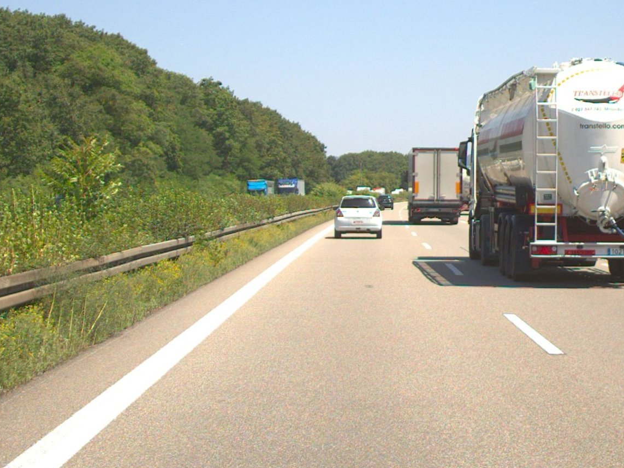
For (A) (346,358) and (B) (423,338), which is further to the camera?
(B) (423,338)

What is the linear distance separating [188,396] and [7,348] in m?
2.56

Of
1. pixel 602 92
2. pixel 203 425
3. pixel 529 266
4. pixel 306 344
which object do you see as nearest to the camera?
pixel 203 425

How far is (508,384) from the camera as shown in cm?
1479

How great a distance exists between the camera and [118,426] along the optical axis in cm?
1220

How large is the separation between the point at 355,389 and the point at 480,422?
2331 mm

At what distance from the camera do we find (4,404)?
13546 millimetres

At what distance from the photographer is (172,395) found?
1399 cm

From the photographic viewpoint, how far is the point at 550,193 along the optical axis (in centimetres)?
3159

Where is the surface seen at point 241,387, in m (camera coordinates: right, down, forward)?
(-0.55, 1.18, 14.63)

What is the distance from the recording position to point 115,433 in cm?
1182

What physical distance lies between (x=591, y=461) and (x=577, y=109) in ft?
63.1

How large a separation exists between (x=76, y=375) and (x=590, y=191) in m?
15.7

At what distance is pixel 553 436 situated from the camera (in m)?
11.7

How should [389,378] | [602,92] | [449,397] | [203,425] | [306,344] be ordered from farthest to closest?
[602,92]
[306,344]
[389,378]
[449,397]
[203,425]

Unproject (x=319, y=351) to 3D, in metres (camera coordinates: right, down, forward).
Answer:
(0.07, 1.12, 17.97)

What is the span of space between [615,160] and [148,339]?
12.2 metres

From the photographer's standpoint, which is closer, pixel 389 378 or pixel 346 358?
pixel 389 378

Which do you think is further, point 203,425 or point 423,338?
point 423,338

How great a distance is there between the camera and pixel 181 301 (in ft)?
83.8

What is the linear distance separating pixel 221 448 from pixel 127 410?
2.02m

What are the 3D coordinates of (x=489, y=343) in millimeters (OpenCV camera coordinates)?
(1795, 1101, 18843)

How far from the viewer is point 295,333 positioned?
20292 mm
